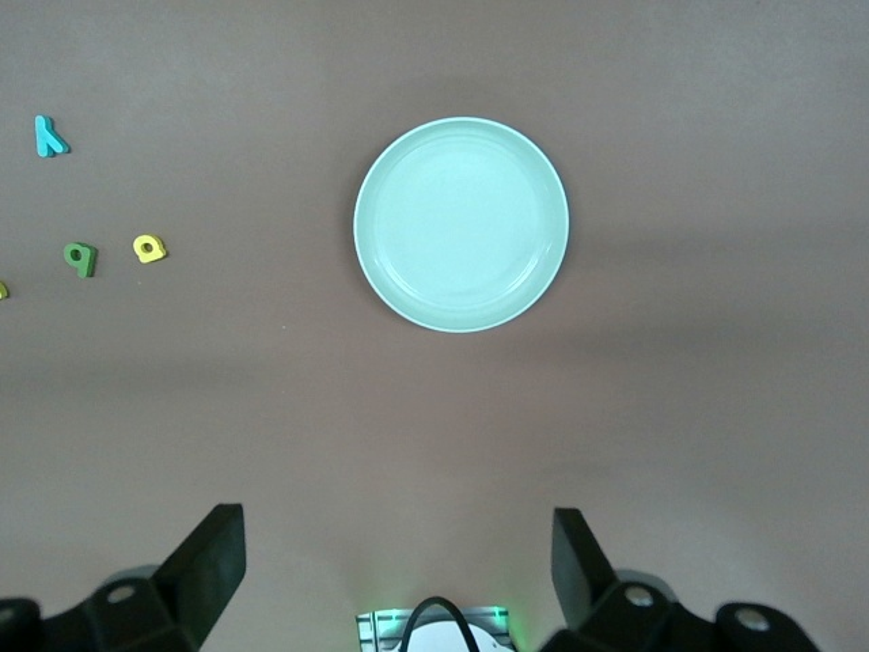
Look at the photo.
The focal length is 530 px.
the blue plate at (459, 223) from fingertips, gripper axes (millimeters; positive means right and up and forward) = +35, +119, +355
